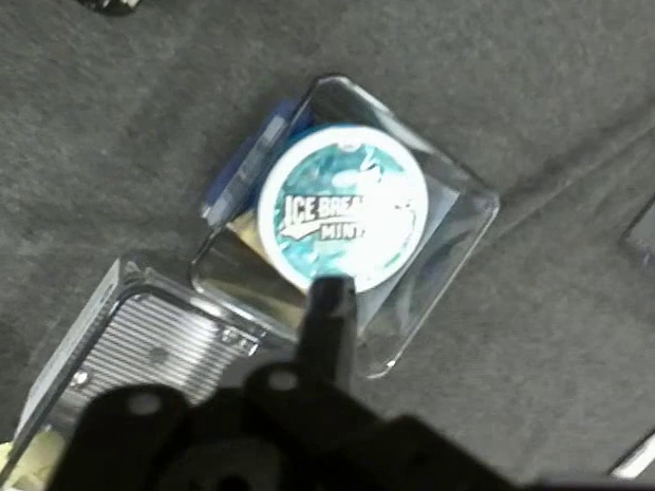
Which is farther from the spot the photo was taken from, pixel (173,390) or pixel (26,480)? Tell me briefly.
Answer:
My answer is pixel (26,480).
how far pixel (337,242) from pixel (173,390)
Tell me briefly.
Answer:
21.4 centimetres or so.
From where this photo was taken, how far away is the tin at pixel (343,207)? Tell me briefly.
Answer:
The depth is 32.0 centimetres.
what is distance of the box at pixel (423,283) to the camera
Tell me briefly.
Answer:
I'd say 34.4 centimetres.
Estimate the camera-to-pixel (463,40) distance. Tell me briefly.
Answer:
It's roughly 37.7 centimetres from the lens.
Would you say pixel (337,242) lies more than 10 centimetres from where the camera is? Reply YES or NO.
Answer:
YES.
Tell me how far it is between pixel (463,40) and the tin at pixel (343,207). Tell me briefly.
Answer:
About 12.0 centimetres.
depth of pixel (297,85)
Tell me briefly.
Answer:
Estimated at 36.5 centimetres.
